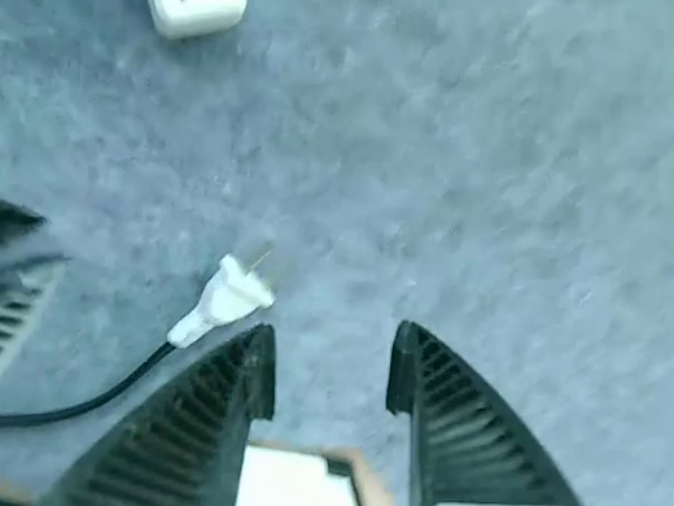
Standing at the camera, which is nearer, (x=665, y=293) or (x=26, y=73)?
(x=26, y=73)

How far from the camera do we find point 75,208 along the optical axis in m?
0.204

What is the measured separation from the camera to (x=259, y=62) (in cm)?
19.9

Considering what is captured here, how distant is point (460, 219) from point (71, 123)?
141 millimetres

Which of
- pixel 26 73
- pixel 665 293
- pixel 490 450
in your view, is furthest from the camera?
pixel 665 293

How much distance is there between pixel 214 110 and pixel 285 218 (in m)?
0.045

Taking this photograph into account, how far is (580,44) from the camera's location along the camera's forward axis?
0.681 feet

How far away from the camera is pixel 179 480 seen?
8.5 cm

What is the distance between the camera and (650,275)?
0.747ft

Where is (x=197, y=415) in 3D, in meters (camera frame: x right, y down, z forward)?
(-0.024, 0.028, 0.099)

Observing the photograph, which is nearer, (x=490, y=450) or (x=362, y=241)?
(x=490, y=450)

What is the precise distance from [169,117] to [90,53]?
0.032 meters

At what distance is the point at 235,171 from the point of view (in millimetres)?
206

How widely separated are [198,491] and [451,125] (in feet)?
0.525

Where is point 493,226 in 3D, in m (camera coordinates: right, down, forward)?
(0.058, -0.010, 0.218)

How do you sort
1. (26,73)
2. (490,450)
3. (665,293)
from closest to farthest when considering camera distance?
(490,450), (26,73), (665,293)

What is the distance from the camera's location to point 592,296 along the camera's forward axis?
22.7 centimetres

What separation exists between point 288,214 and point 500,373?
0.104 meters

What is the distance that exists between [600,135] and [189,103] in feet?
0.485

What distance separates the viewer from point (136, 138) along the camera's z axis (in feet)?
0.658

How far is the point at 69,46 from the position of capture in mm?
193

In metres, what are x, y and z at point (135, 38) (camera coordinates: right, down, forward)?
(-0.068, -0.072, 0.194)
